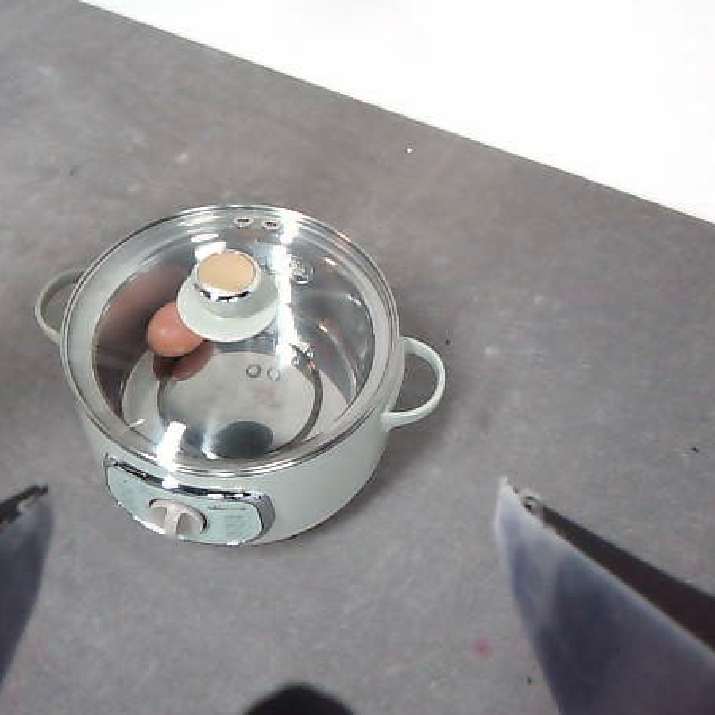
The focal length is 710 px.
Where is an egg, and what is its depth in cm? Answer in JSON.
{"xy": [172, 340], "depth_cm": 57.1}
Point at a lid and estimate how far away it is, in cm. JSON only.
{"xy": [189, 383], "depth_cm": 60.9}
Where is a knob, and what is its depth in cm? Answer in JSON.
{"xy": [172, 518], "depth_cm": 47.1}
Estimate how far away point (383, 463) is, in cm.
60.1
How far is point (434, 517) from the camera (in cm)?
57.3
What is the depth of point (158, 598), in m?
0.535
